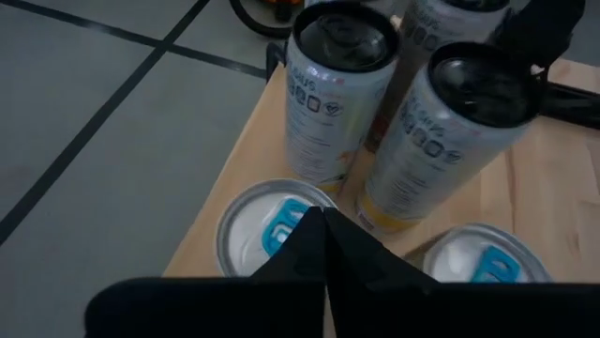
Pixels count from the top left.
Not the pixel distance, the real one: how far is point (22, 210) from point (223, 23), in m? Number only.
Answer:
1.449
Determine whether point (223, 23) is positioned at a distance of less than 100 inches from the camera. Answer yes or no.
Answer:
Yes
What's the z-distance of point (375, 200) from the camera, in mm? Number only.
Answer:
214
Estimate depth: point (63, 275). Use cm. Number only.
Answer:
112.8
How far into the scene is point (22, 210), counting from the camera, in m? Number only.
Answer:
1.238
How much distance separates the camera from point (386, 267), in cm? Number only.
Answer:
6.4
